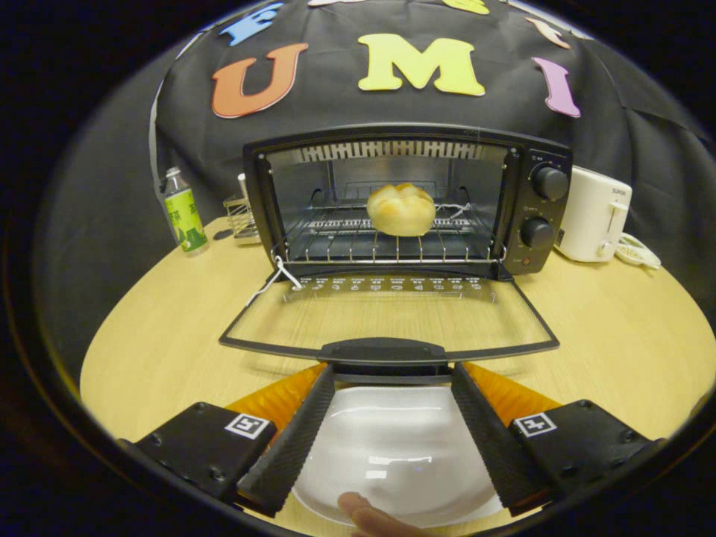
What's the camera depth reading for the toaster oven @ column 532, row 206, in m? 0.184 m
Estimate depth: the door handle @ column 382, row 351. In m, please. 0.144 m
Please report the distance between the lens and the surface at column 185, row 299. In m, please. 0.298 m
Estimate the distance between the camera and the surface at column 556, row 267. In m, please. 0.261 m
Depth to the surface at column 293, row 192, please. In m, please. 0.276 m
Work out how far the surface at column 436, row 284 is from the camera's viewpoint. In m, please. 0.262 m
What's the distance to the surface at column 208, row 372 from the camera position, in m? 0.184 m
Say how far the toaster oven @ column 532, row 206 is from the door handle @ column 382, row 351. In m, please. 0.203 m
